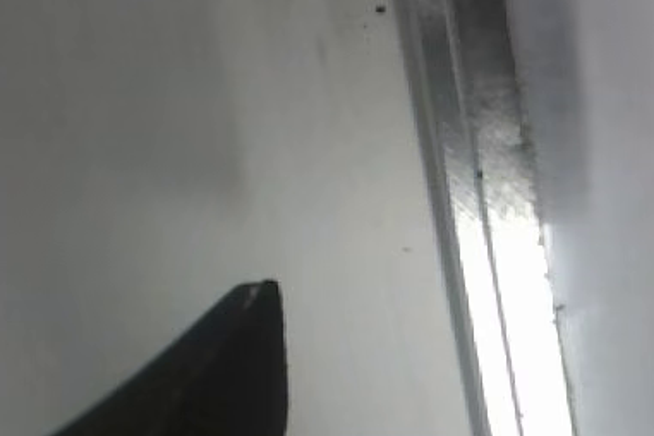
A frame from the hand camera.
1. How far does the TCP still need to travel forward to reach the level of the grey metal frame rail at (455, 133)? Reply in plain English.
In the gripper's forward direction, the gap from the tips to the grey metal frame rail at (455, 133) measures 5.3 centimetres.
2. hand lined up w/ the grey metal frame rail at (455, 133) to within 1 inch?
yes
